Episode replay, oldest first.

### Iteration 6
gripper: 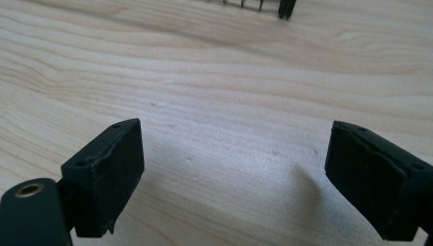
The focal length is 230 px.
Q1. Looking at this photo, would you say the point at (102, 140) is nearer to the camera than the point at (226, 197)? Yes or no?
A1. Yes.

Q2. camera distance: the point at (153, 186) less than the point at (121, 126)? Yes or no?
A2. No.

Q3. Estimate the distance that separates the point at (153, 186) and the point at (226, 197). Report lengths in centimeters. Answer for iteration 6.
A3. 3.3 centimetres.


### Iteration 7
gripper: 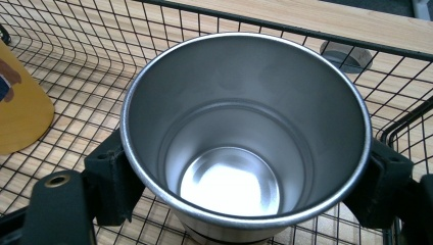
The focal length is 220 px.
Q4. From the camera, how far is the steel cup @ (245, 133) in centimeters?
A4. 12.4 centimetres.

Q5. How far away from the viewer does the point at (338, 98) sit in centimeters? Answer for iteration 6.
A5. 12.8 centimetres.

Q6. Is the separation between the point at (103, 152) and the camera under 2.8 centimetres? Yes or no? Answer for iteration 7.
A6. No.


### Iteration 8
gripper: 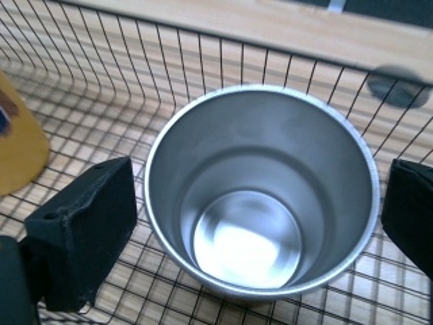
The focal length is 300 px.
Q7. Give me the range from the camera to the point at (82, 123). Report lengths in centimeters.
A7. 22.6 centimetres.

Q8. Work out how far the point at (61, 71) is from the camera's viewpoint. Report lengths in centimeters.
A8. 25.8 centimetres.

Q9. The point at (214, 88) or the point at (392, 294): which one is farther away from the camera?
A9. The point at (214, 88).

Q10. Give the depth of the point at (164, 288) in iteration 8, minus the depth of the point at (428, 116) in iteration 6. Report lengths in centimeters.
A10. 3.8 centimetres.

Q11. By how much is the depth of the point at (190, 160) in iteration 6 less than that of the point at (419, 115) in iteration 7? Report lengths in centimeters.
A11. 3.3 centimetres.

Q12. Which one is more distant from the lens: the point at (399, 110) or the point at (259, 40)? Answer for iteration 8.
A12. The point at (259, 40).

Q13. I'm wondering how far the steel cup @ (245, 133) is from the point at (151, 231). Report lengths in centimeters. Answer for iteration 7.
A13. 8.5 centimetres.

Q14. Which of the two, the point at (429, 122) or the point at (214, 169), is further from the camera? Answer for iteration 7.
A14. The point at (429, 122).

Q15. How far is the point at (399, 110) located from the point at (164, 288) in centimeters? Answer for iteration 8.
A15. 20.7 centimetres.

